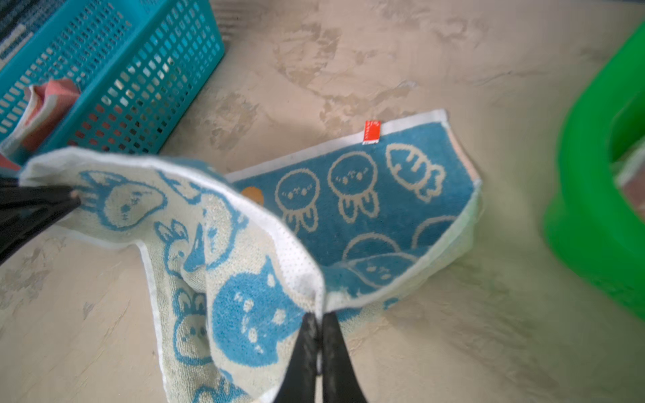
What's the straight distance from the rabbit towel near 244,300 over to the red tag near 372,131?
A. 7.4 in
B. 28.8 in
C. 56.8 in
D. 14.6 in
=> A
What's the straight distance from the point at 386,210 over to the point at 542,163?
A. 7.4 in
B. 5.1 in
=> B
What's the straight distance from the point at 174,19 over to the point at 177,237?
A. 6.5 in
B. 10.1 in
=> B
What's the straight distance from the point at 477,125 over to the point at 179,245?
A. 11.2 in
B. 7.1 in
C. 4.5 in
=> A
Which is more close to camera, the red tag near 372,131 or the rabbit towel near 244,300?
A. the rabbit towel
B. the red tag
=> A
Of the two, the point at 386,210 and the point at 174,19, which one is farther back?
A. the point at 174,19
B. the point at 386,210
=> A
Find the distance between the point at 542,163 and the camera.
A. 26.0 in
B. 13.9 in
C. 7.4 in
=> C
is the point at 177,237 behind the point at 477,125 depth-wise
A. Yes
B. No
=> B
